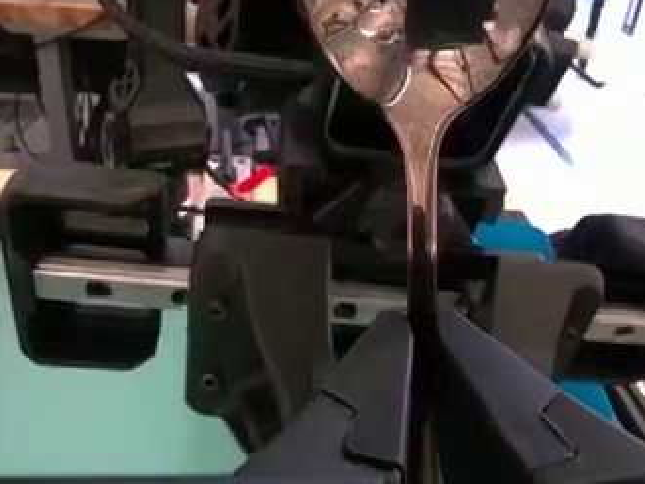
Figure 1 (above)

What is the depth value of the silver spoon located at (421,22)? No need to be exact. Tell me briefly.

Roughly 4 inches from the viewpoint.

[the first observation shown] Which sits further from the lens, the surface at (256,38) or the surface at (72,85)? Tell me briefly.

My answer is the surface at (72,85).

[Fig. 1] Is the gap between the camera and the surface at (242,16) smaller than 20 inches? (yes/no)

yes

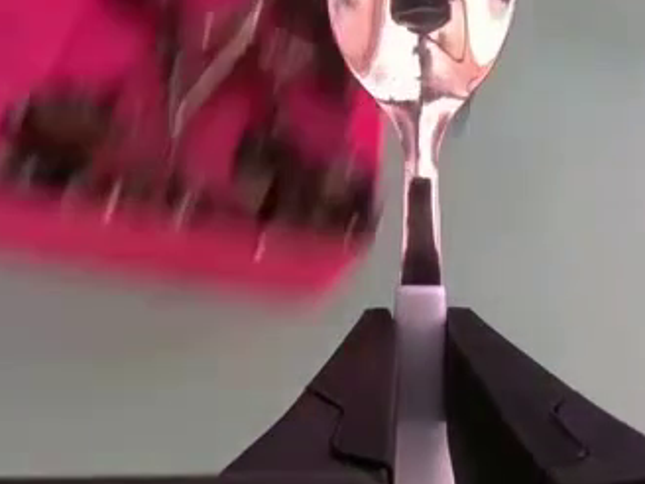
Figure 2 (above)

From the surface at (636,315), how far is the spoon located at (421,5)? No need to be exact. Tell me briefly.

Approximately 10 inches.

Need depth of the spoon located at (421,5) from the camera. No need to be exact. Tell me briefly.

4 inches, roughly.

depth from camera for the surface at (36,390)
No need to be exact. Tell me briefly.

Around 10 inches.

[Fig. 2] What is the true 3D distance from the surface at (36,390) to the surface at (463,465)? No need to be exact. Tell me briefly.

They're about 9 inches apart.

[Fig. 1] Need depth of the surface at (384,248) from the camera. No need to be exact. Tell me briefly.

The depth is 7 inches.

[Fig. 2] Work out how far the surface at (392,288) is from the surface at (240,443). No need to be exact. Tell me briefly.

Roughly 4 inches.

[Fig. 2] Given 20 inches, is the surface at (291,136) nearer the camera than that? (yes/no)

yes

